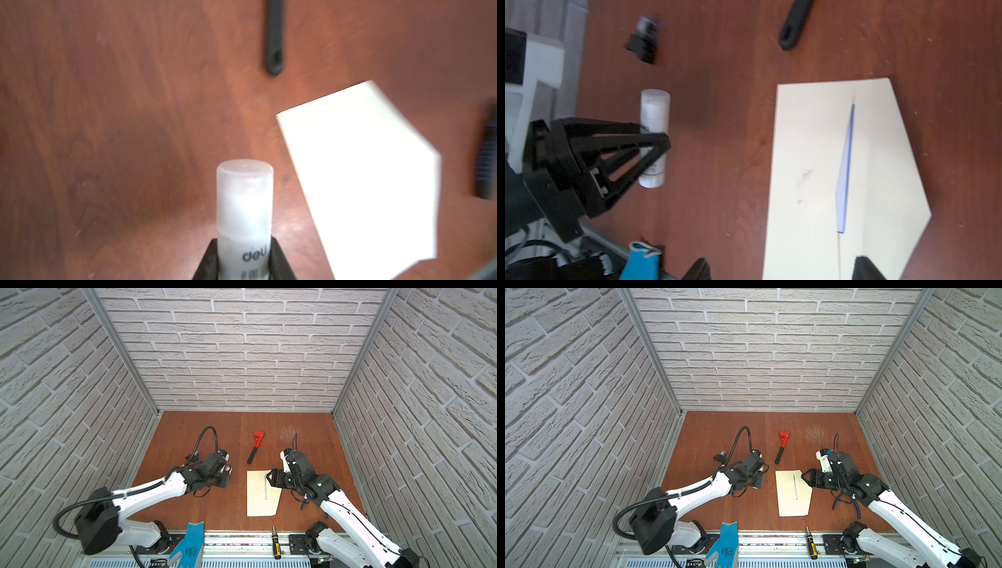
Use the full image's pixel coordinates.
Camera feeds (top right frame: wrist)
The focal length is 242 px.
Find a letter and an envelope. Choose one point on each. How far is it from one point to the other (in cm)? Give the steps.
Letter: pixel (845, 176), depth ≈ 24.9 cm
Envelope: pixel (808, 154), depth ≈ 27.2 cm
Offset across the image ≈ 4.1 cm
Depth offset = 27.2 − 24.9 = 2.3 cm
Total distance = √(offset across the image² + depth offset²) = √(4.1² + 2.3²) = 4.7 cm
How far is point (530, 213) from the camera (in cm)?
18.6
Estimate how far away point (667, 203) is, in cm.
38.8
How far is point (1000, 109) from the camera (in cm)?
19.4
